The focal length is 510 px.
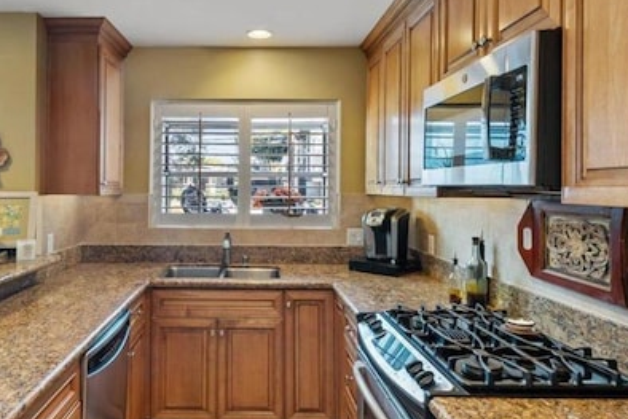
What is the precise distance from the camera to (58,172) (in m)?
2.88

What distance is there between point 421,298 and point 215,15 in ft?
6.23

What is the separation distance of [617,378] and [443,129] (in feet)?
3.14

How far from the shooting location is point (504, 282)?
2370 millimetres

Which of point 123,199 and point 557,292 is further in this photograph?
point 123,199

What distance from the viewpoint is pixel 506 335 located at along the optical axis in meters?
1.90

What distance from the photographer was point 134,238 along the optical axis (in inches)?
137

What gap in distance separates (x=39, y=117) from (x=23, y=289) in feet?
3.28

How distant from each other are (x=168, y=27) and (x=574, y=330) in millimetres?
2612

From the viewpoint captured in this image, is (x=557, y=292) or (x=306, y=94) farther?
(x=306, y=94)

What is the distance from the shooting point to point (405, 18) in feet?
8.91

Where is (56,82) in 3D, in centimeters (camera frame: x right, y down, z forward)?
(-156, -77, 286)

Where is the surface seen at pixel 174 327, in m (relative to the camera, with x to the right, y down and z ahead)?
(-0.82, 0.68, 2.88)

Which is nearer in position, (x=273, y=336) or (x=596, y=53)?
(x=596, y=53)

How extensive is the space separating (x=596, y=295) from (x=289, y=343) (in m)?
1.67

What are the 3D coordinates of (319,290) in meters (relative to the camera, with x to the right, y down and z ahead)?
(0.02, 0.47, 2.97)

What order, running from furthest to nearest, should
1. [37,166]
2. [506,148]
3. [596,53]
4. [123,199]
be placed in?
[123,199], [37,166], [506,148], [596,53]

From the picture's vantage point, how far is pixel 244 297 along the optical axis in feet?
9.58

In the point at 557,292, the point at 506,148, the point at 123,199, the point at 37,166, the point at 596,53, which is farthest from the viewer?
the point at 123,199

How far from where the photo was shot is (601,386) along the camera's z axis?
1448 millimetres

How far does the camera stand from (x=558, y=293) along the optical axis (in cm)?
199

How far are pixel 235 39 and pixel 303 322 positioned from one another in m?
1.88

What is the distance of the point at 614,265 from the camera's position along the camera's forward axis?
1.66 meters
